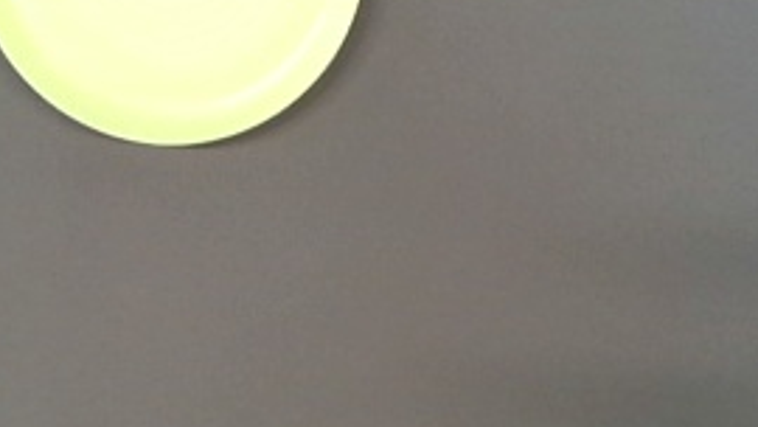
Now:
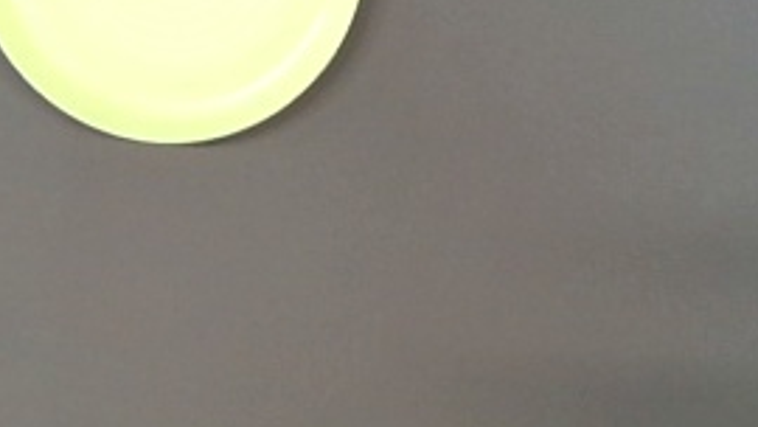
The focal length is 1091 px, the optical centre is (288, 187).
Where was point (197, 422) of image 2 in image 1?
[198, 424]
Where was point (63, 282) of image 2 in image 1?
[63, 283]
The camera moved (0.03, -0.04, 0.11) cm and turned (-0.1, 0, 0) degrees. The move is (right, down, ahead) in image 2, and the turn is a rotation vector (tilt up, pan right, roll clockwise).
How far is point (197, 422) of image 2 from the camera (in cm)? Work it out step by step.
In image 1: (198, 424)
Lens distortion: small
Without the rotation = (198, 424) rotated by (0.1, 0, 0) degrees = (198, 422)
Parallax in x = 198 − 197 = 1 px, too small to triangulate
Depth ≈ 56.6 cm
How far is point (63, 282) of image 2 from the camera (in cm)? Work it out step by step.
In image 1: (63, 283)
Lens distortion: small
Without the rotation = (63, 283) rotated by (0.1, 0, 0) degrees = (63, 281)
Parallax in y = 281 − 282 = -1 px, too small to triangulate
Depth ≈ 55.4 cm
